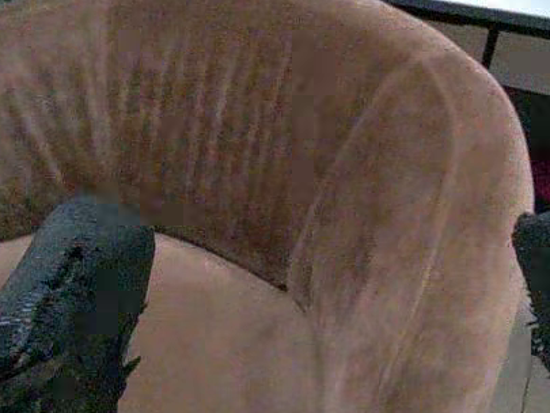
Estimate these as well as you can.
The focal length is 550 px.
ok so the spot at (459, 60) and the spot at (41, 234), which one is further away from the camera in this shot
spot at (459, 60)

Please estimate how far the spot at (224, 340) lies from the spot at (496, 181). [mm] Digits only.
359

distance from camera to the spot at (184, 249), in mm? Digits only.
796

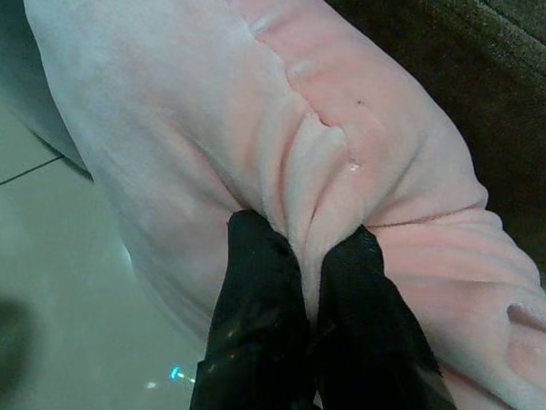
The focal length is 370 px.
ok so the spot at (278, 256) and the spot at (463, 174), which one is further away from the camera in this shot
spot at (463, 174)

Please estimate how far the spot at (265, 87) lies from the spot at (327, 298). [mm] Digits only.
50

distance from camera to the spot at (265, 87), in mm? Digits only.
86

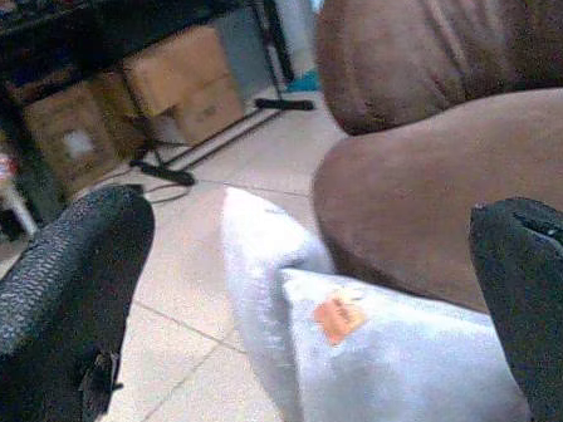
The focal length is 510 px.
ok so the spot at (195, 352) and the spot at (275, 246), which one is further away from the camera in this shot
spot at (195, 352)

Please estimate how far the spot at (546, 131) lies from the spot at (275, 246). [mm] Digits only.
385

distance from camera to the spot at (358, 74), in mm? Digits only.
833

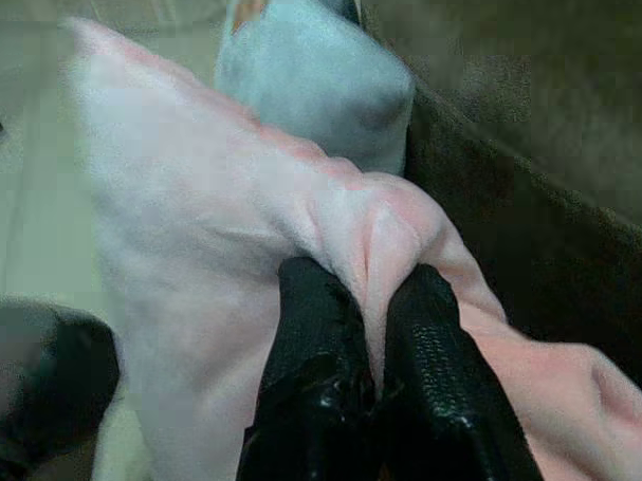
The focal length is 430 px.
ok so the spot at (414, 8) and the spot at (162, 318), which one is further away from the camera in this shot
spot at (414, 8)

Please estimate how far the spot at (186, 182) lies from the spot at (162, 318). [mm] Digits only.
41

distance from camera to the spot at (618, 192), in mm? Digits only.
200

